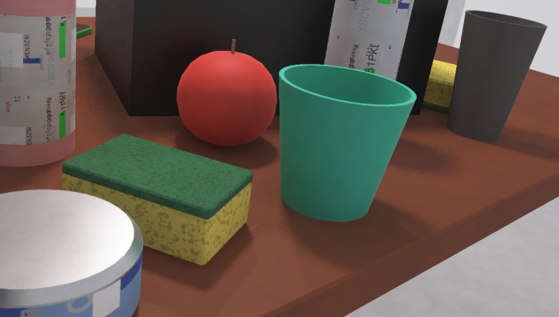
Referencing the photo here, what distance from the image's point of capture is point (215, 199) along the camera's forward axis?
0.944 feet

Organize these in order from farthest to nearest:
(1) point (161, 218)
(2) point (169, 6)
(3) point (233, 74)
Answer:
(2) point (169, 6), (3) point (233, 74), (1) point (161, 218)

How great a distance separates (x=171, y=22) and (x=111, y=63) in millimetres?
115

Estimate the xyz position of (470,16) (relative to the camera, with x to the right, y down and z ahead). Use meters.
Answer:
(0.174, -0.129, 0.521)

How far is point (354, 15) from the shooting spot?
446 millimetres

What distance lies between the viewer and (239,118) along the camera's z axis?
408 millimetres

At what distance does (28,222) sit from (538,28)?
44.6 centimetres

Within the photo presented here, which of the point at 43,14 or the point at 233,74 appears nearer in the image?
the point at 43,14

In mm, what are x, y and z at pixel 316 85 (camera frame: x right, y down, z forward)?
(25, -49, 388)

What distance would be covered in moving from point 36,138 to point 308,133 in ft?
0.56

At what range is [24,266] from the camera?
21.4cm

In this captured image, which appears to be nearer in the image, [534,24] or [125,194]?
[125,194]

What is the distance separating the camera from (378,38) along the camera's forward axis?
0.45m

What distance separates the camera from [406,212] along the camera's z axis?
383 millimetres

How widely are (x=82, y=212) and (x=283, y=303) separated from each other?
10.2 centimetres

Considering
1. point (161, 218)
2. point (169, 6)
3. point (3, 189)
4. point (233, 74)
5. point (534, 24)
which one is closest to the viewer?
point (161, 218)

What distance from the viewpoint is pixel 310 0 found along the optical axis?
1.629 feet

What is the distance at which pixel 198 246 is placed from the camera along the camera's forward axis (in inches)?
11.25

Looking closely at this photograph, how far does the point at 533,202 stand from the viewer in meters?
0.48

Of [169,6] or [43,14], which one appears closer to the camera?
[43,14]

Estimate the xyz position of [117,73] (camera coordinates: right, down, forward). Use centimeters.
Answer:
(-14.5, -7.6, 51.3)

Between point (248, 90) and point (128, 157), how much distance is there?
0.12 m

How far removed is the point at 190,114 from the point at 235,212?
12.5 cm
